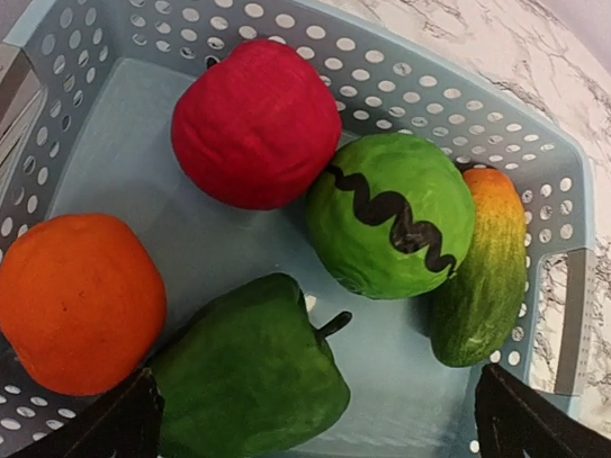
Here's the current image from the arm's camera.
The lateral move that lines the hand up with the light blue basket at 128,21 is 9.9 cm left.
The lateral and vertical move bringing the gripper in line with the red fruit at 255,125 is 2.3 cm left and 5.3 cm up.
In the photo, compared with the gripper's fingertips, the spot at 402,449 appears lower.
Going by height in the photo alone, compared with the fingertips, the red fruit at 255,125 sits higher.
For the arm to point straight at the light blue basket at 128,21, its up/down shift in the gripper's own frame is 9.9 cm up.
